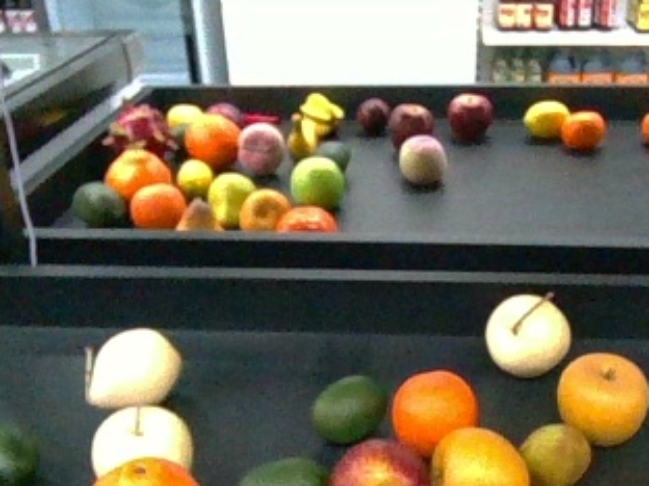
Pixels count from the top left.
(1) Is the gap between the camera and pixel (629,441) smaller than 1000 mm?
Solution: Yes.
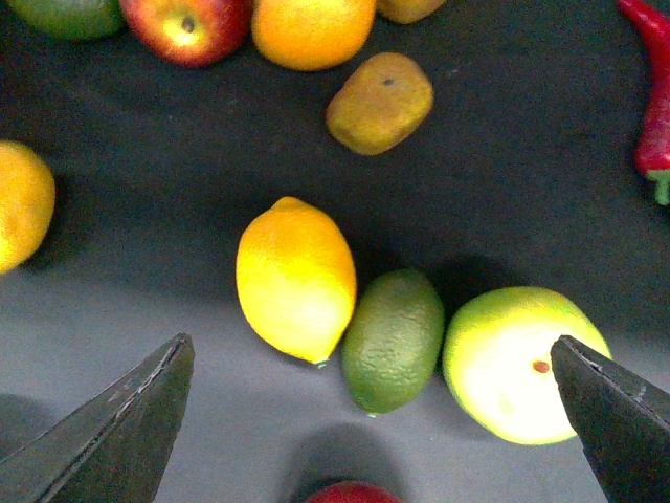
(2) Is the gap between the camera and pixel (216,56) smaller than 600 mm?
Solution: Yes.
